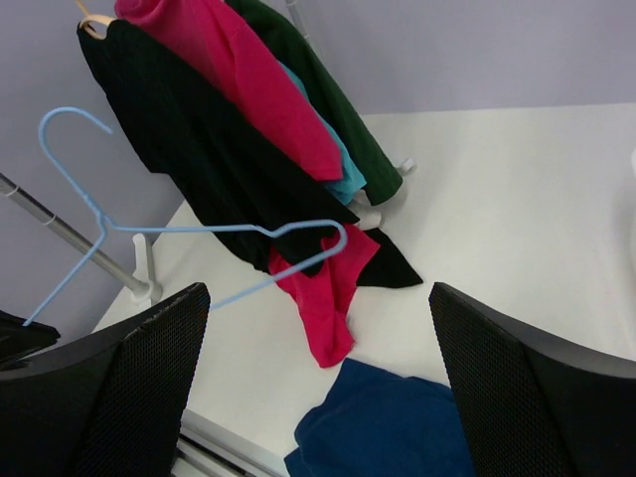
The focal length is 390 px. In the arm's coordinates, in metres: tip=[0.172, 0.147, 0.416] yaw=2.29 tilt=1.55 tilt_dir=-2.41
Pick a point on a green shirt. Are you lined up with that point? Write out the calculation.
Green shirt: pixel (328, 99)
Spot straight below the gripper: (450, 458)
Error right in the image: about -0.049 m
Error up in the image: about 0.392 m
Image right, in the arm's axes = (cos(yaw), sin(yaw)) = (cos(2.29), sin(2.29)) = (-0.659, 0.752)
Image up, in the arm's axes = (-sin(yaw), cos(yaw)) = (-0.752, -0.659)
Move = error right * image right + error up * image up = -0.049 * (-0.659, 0.752) + 0.392 * (-0.752, -0.659) = (-0.262, -0.295) m
Target = tip + move = (0.172, 0.147) + (-0.262, -0.295) = (-0.090, -0.148) m
Length of the move = sqrt((-0.262)^2 + (-0.295)^2) = 0.395 m
Lined up (within 0.02 m)? 0.395 >= 0.02, so no
